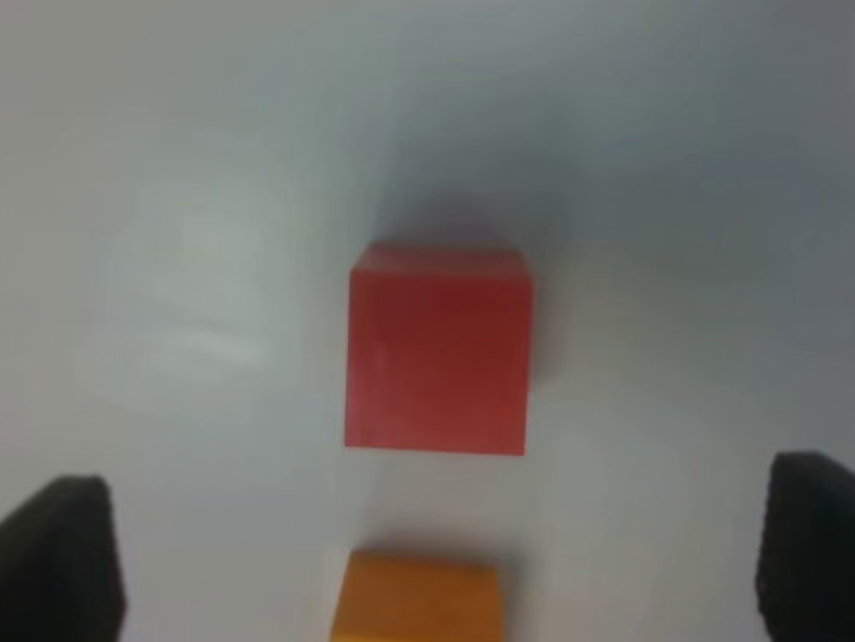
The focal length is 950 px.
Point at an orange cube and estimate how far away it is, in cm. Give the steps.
Location: (398, 603)
Endpoints: (339, 599), (499, 599)
Apparent size = 499 - 339 = 160 px
Physical size ≈ 4.0 cm
Depth = focal length * physical size / apparent size = 950 * 4.0 / 160 = 23.8 cm
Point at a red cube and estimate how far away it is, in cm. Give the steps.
Location: (439, 317)
Endpoints: (349, 345), (530, 353)
Apparent size = sqrt((530 - 349)^2 + (353 - 345)^2) = 181 px
Physical size ≈ 3.9 cm
Depth = focal length * physical size / apparent size = 950 * 3.9 / 181 = 20.5 cm
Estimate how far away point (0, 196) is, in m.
0.25
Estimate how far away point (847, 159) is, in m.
0.23
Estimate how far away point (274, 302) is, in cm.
24.8
